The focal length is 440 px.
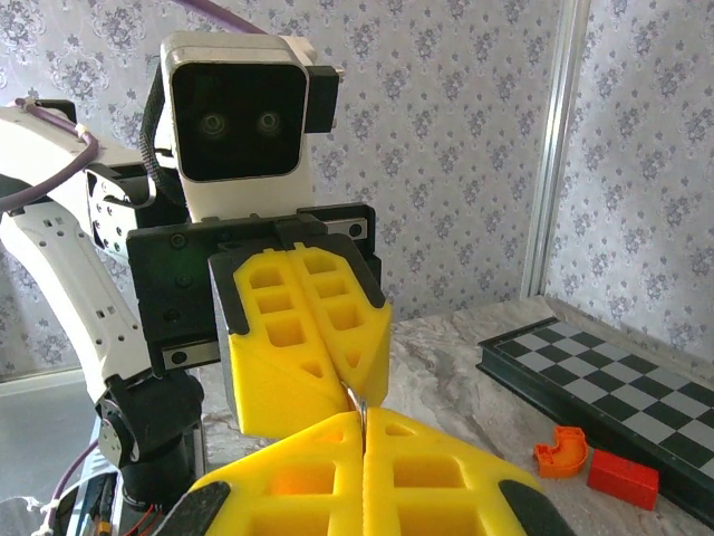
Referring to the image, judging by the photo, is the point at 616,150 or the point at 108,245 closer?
the point at 108,245

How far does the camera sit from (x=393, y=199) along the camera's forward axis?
2.633 feet

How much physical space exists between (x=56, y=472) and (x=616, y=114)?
0.98 meters

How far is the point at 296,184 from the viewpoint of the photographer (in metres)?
0.17

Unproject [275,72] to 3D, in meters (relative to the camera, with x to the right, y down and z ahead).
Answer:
(-0.027, -0.062, 0.138)

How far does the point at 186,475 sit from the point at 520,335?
512 millimetres

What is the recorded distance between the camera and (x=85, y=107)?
58.9 centimetres

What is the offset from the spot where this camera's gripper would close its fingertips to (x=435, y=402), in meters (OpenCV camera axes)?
(0.106, 0.150, 0.509)

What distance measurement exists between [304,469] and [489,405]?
0.57 m

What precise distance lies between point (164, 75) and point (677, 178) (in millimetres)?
795

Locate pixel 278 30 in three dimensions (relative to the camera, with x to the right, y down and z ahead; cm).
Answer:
(-11.9, -35.4, 64.4)

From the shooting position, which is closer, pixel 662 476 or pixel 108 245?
pixel 108 245

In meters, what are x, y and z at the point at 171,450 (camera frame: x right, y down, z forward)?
(-0.180, 0.175, 0.417)

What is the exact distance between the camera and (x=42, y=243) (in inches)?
15.60

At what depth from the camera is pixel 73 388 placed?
2.076 ft

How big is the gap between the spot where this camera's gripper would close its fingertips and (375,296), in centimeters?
5.7

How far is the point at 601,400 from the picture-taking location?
540mm

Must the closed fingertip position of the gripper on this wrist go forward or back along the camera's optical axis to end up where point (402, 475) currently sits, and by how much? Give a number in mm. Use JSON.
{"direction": "back", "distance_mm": 22}

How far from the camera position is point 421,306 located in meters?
0.91

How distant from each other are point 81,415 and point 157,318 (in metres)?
0.54

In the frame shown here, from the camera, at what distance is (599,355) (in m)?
0.64

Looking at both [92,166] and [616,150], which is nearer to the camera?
[92,166]

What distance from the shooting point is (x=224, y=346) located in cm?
12.9

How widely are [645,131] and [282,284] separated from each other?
0.81m

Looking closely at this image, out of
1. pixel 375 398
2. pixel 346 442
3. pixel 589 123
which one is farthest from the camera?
pixel 589 123

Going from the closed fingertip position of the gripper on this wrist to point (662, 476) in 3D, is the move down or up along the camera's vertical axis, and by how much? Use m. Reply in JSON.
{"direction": "down", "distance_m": 0.182}

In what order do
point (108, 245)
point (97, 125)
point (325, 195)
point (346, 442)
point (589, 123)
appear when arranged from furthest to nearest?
point (589, 123) → point (325, 195) → point (97, 125) → point (108, 245) → point (346, 442)
